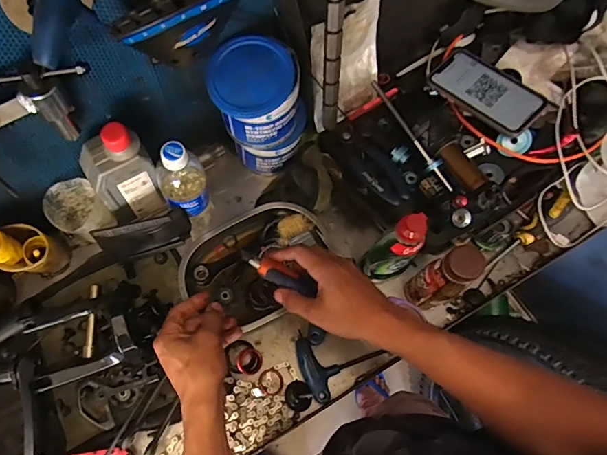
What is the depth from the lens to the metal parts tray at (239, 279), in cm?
60.1
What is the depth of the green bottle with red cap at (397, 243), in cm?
51.7
